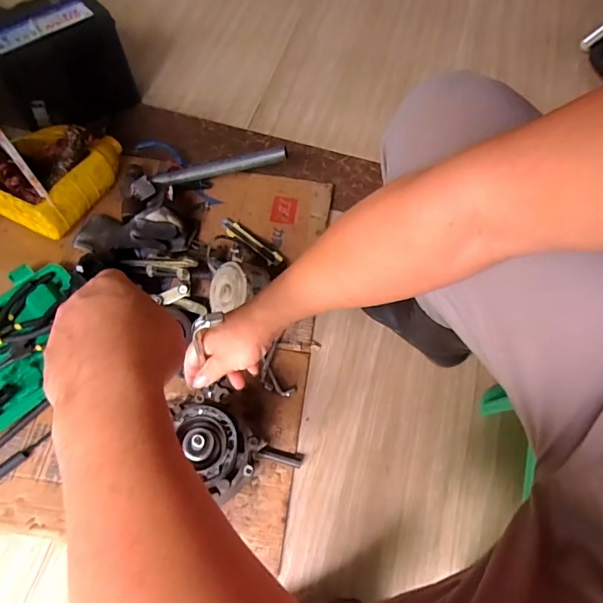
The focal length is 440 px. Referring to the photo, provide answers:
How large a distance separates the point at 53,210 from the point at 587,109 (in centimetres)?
77.7

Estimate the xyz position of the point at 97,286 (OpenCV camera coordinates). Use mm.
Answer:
(-125, -9, 270)

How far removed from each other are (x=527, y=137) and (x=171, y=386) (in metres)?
0.632

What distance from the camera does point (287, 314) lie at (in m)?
0.418

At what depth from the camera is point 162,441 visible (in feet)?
0.638

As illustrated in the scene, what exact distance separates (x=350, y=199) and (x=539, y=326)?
22.73 inches

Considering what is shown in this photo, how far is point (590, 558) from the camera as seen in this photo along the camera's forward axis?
33.0 centimetres

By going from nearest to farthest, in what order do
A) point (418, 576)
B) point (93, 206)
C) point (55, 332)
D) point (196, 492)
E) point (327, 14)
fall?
point (196, 492)
point (55, 332)
point (418, 576)
point (93, 206)
point (327, 14)

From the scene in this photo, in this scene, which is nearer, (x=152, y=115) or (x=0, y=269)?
(x=0, y=269)

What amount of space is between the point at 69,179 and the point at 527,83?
1210 mm

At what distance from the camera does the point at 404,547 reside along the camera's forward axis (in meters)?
0.644

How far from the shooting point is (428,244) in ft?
0.980

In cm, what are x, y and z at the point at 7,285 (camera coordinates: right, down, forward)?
(-51.9, -2.9, 77.5)

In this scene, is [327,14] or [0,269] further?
[327,14]

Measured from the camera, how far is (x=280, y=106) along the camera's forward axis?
3.360 feet

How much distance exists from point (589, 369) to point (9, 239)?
3.000ft

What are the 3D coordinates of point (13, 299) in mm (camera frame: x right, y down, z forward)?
(-488, -3, 746)

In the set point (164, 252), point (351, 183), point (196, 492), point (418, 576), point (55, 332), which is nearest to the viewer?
point (196, 492)

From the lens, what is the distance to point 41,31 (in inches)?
30.37

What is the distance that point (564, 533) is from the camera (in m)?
0.345

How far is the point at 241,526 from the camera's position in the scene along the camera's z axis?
64.4 centimetres

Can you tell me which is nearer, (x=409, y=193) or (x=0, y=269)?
(x=409, y=193)

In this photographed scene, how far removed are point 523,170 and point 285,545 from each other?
1.955 feet
